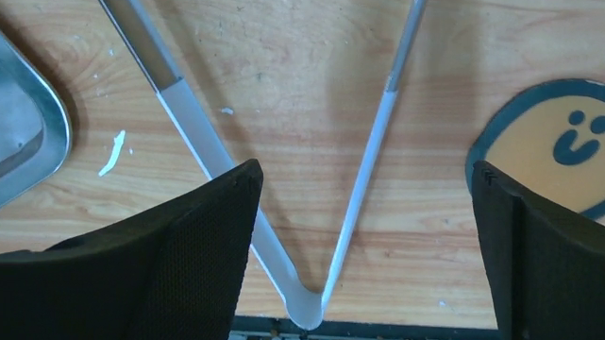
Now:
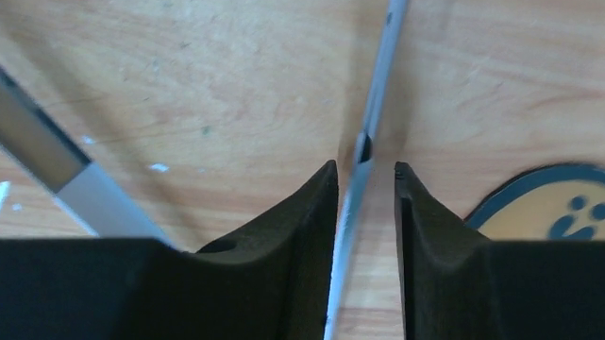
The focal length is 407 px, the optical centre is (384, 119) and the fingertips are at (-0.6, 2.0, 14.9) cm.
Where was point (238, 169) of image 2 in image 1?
[286, 107]
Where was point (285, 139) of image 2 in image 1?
[319, 77]
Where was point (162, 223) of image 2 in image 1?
[234, 158]
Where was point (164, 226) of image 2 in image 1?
[235, 159]
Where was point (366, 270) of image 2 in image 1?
[394, 194]
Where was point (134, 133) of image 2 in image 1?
[208, 83]
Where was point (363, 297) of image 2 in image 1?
[395, 220]
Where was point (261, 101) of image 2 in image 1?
[298, 47]
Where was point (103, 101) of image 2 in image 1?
[186, 59]
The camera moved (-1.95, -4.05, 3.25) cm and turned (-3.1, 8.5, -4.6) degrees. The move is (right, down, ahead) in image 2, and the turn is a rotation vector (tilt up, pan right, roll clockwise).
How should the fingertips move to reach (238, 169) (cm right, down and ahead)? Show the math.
Same point in image 1: (286, 107)
Lens distortion: small
Corrected for the turn = (286, 107) rotated by (3.1, -8.5, 4.6) degrees = (221, 73)
Shift in y = 73 - 169 = -96 px
Pixels from centre = 73 - 119 = -46 px
Depth = (focal length * move down - pixels from centre * move ahead) / shift = (407 * (-4.05) - (-46) * 3.25) / (-96) = (-1648.35 - (-149.5)) / (-96) = -1498.85 / (-96) = 15.6 cm
Right of the camera = (x - centre x) * depth / focal length = (238 - 384) * 15.6 / 407 = -5.6 cm
Down from the camera = (y - centre y) * depth / focal length = (169 - 119) * 15.6 / 407 = 1.9 cm
Offset = (right, down, depth) - fingertips = (-5.6, 1.9, 15.6) - (-0.6, 2.0, 14.9) = (-5.0, -0.1, 0.7) cm
Between the fingers? no
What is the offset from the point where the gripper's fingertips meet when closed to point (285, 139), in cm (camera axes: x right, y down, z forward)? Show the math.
Same point in image 1: (319, 77)
Lens distortion: small
Corrected for the turn = (319, 77) rotated by (3.1, -8.5, 4.6) degrees = (259, 45)
Shift in y = 45 - 139 = -94 px
Pixels from centre = 45 - 119 = -74 px
Depth = (focal length * move down - pixels from centre * move ahead) / shift = (407 * (-4.05) - (-74) * 3.25) / (-94) = (-1648.35 - (-240.5)) / (-94) = -1407.85 / (-94) = 15.0 cm
Right of the camera = (x - centre x) * depth / focal length = (285 - 384) * 15.0 / 407 = -3.6 cm
Down from the camera = (y - centre y) * depth / focal length = (139 - 119) * 15.0 / 407 = 0.7 cm
Offset = (right, down, depth) - fingertips = (-3.6, 0.7, 15.0) - (-0.6, 2.0, 14.9) = (-3.0, -1.3, 0.1) cm
Between the fingers? maybe
